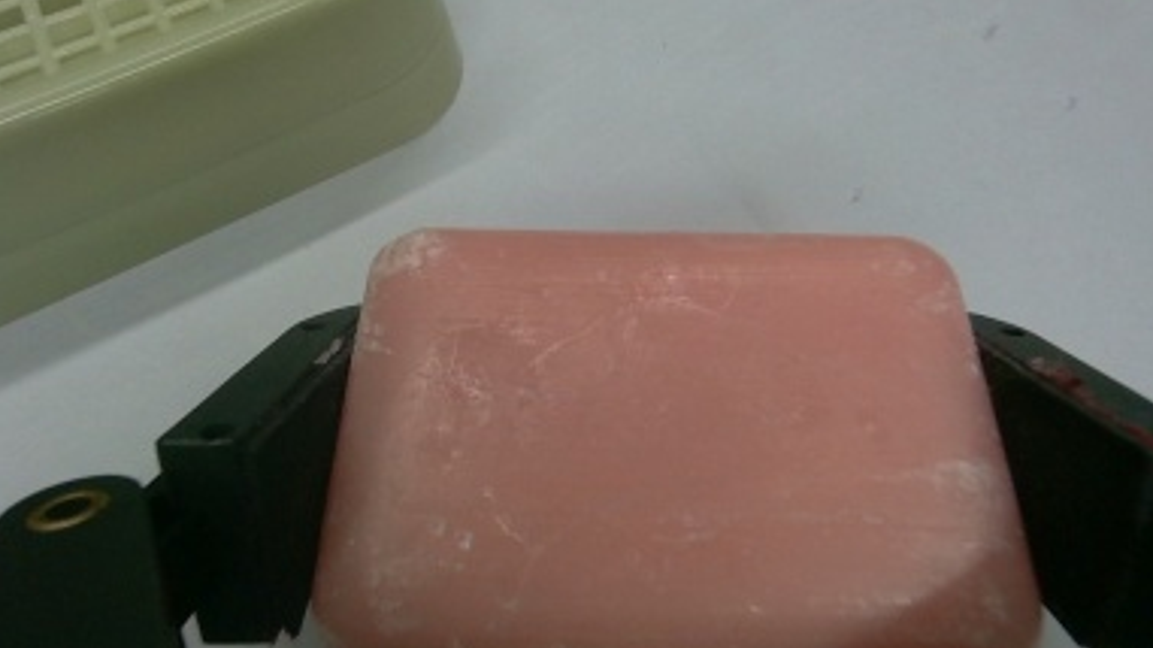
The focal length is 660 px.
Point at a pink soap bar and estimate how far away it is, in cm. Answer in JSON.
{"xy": [670, 470], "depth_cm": 6.7}
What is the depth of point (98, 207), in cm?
10.1
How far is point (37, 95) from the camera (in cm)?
8.8
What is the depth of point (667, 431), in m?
0.069
